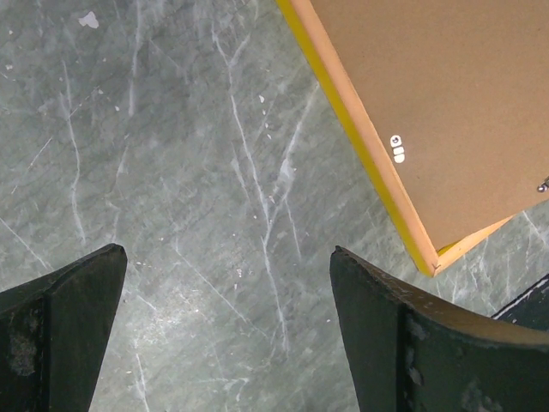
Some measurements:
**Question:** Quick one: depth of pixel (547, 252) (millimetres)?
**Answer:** Close to 423 mm.

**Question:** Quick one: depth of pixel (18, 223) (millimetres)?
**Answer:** Close to 255 mm.

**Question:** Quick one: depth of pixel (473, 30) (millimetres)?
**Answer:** Close to 302 mm.

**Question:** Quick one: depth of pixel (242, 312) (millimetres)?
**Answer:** Close to 323 mm.

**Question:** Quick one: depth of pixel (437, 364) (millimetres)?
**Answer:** Close to 71 mm.

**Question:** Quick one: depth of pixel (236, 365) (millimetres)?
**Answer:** Close to 331 mm.

